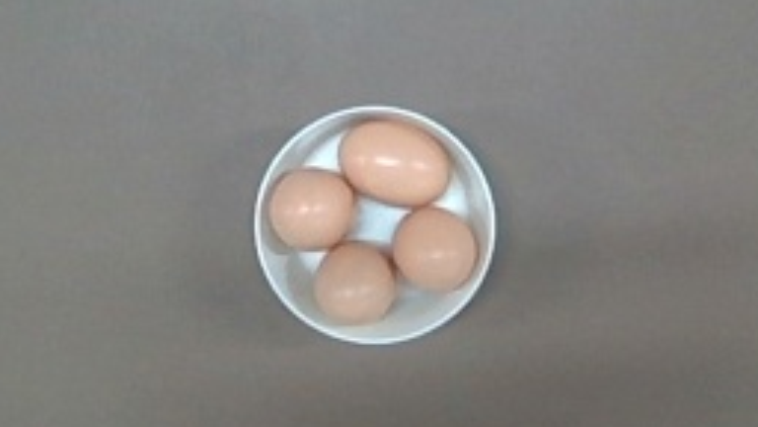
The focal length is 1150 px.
Do you think the egg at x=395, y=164 is narrow enough for the gripper fingers if they open to 0.05 m? True or false? True
If the robot picked up the egg and carried it over to the bowl at x=418, y=312, would it move up or down in the image? Down
